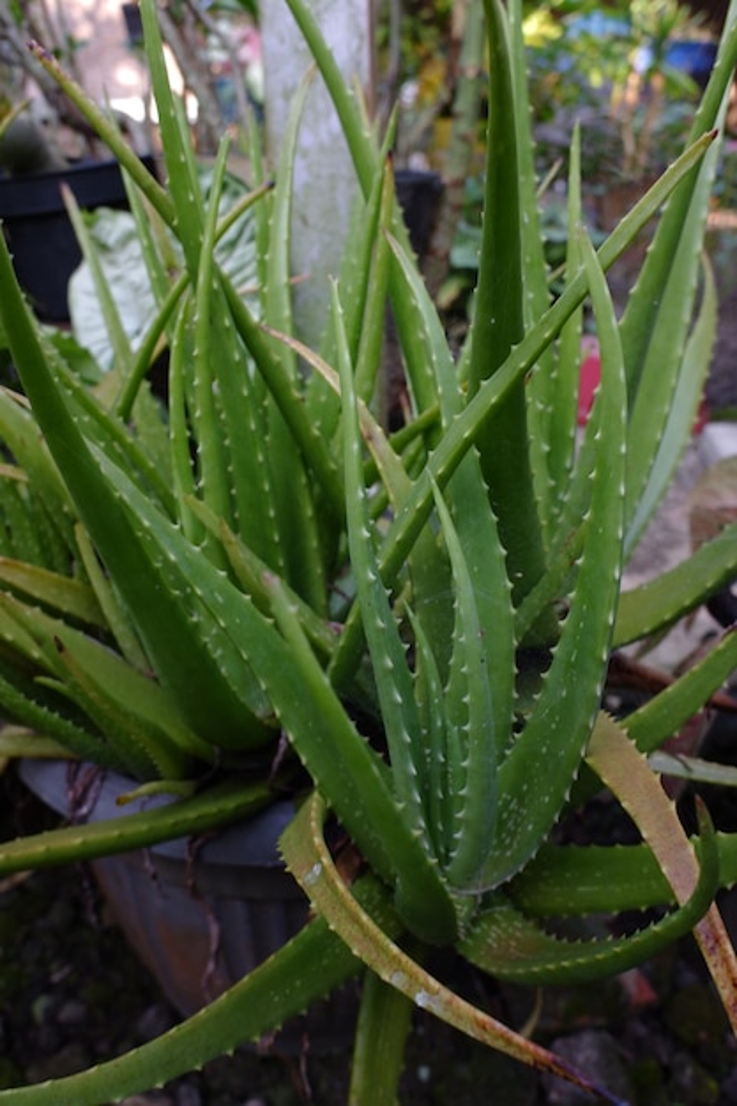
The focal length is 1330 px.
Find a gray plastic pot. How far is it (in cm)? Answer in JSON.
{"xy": [197, 898], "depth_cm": 84.7}
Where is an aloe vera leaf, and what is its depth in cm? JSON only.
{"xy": [580, 635], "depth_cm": 66.2}
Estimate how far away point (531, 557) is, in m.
0.78
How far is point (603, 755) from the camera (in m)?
0.69
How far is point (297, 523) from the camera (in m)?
0.86
